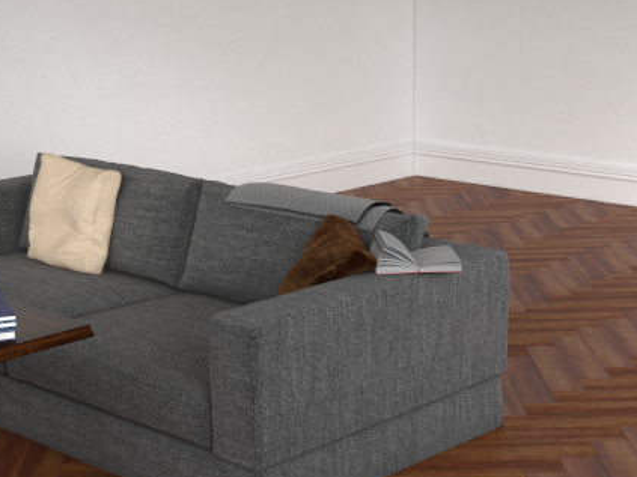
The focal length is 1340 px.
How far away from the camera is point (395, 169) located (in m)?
9.62

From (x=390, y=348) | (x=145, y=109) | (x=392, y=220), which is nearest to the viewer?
(x=390, y=348)

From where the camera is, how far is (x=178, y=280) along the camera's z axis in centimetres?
532

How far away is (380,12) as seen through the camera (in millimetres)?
9288

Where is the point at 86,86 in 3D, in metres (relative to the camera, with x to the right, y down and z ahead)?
(-1.30, -0.85, 7.59)

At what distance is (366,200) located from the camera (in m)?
4.75

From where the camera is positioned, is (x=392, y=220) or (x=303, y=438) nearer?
(x=303, y=438)

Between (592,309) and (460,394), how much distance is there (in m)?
1.85

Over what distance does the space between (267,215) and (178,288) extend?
1.85 feet

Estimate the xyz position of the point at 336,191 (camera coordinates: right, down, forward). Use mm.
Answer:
(123, -314, 9205)

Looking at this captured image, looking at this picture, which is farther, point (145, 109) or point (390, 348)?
point (145, 109)

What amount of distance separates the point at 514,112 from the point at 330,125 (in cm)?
123

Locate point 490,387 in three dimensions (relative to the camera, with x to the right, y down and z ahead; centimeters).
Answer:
(61, 53, 469)

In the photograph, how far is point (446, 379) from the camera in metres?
4.49

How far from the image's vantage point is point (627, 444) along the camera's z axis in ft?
15.0

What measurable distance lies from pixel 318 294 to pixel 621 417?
1413 mm

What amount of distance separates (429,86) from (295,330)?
586cm

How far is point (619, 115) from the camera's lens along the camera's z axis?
854 cm

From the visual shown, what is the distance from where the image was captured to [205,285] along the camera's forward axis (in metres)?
5.17

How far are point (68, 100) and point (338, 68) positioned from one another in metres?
2.20

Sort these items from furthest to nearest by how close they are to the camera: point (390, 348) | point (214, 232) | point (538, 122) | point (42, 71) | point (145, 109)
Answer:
1. point (538, 122)
2. point (145, 109)
3. point (42, 71)
4. point (214, 232)
5. point (390, 348)

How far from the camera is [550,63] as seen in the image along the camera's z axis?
348 inches

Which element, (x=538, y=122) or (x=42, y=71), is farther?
(x=538, y=122)
